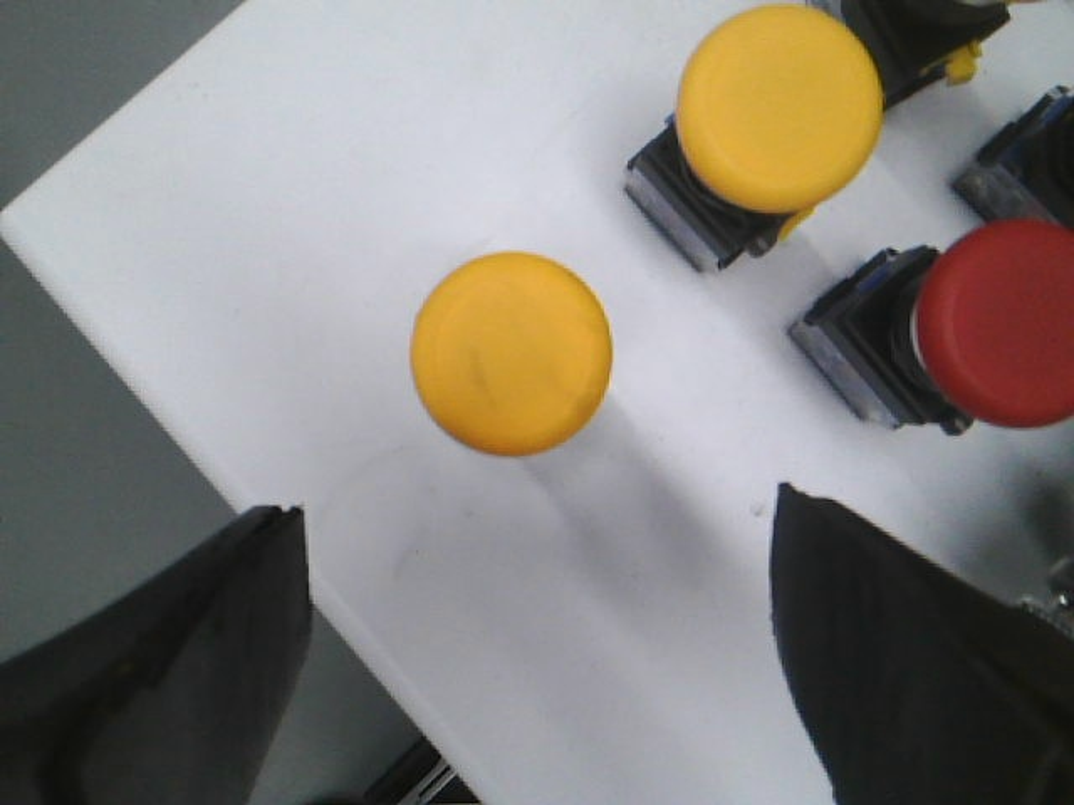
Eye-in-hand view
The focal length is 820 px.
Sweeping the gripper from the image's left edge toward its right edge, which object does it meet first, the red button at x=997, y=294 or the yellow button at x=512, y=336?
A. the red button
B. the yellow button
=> B
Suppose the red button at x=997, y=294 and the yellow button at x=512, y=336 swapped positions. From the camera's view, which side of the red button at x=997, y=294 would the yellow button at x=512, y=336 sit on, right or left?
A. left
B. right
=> B
